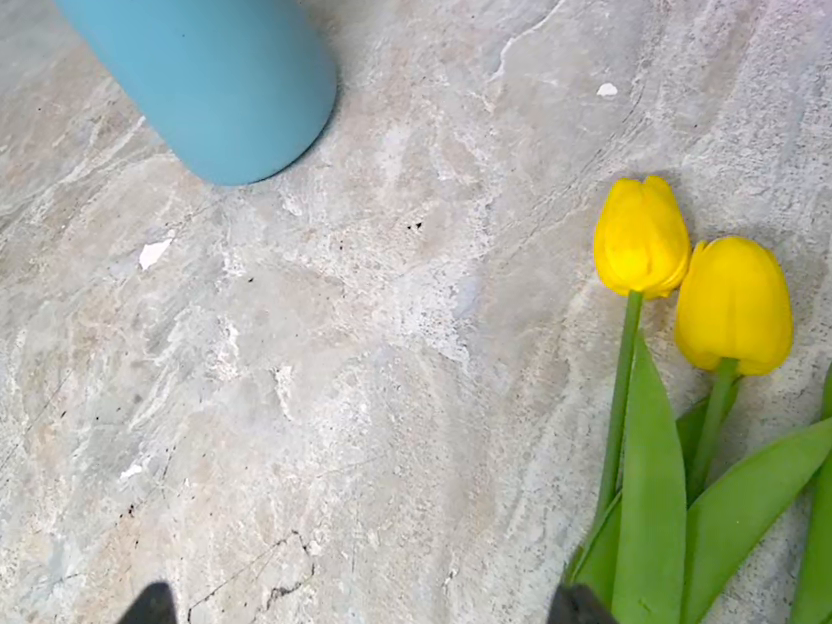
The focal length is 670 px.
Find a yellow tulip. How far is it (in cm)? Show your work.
Pixel: (639, 227)
Edge pixels: (642, 181), (642, 294)
Size in the image = 294 - 181 = 113 px
True size: about 4.1 cm
Depth = focal length * true size / size in the image = 670 * 4.1 / 113 = 24.3 cm
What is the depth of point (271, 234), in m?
0.36
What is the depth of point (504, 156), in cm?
32.8
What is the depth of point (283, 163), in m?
0.36
